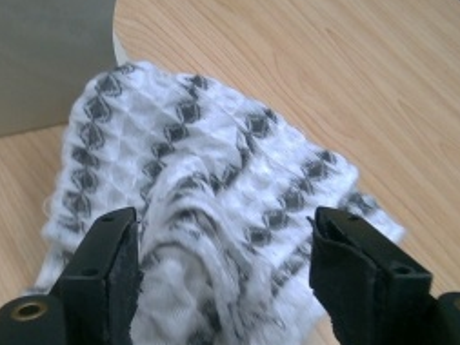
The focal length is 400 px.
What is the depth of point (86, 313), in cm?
6.9
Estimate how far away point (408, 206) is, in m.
0.223
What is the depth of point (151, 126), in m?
0.159
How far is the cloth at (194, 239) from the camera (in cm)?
15.3
